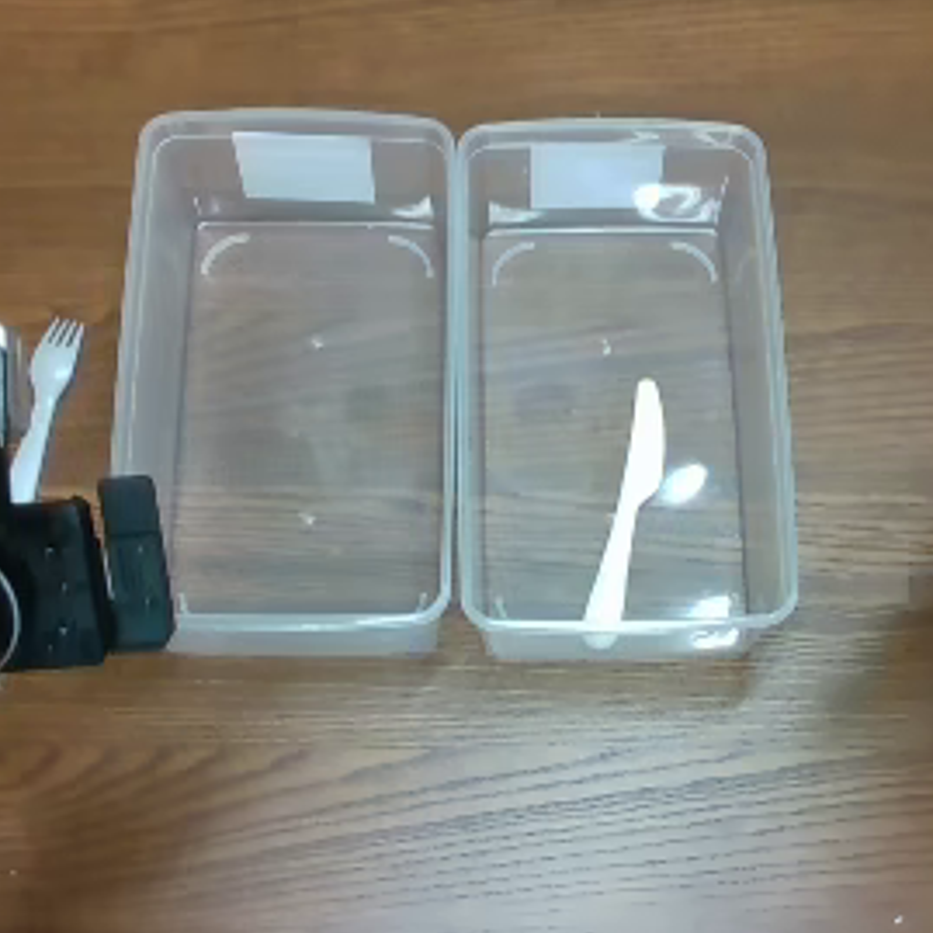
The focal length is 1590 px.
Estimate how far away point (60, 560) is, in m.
0.589
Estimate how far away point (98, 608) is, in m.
0.595
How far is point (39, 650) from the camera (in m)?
0.599
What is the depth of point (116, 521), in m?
0.613
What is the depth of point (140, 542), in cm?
60.9
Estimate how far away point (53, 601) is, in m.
0.593
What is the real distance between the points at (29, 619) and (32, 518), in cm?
3.7
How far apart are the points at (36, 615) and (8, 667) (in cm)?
2.4
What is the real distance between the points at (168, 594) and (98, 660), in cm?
3.7
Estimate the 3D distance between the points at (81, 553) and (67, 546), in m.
0.006
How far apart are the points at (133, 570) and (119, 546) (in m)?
0.011
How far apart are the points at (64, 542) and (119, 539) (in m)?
0.026
